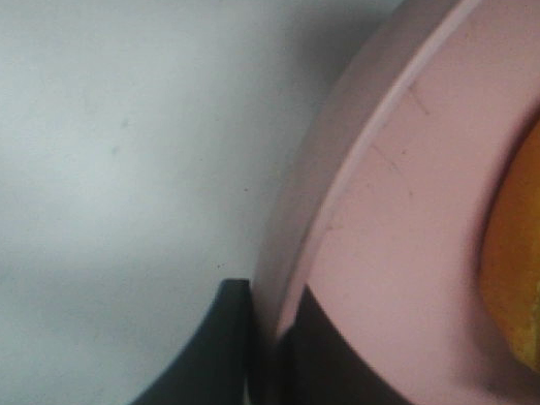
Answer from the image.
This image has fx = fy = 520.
- Depth to the surface at (x=324, y=263), please.
A. 61.5 cm B. 35.1 cm C. 11.4 cm D. 20.0 cm
- C. 11.4 cm
- what is the distance from camera to the surface at (x=271, y=10) minus the distance to the surface at (x=481, y=329)
A. 5.8 cm B. 2.8 cm C. 1.3 cm
- A. 5.8 cm
- Is the surface at (x=210, y=156) in front of the surface at (x=509, y=149), as seen from the camera?
A. Yes B. No
- B. No
- How far away does the surface at (x=511, y=226) sit from the point where this was shot?
A. 13.4 cm B. 22.0 cm C. 36.2 cm D. 8.1 cm
- A. 13.4 cm
- Based on this photo, what's the distance between the surface at (x=509, y=149) and the surface at (x=324, y=263)?
A. 3.8 cm B. 9.3 cm C. 5.9 cm D. 2.4 cm
- C. 5.9 cm
- What's the distance to the surface at (x=366, y=370) from the camera position?
A. 4.5 cm B. 14.6 cm C. 8.1 cm
- C. 8.1 cm
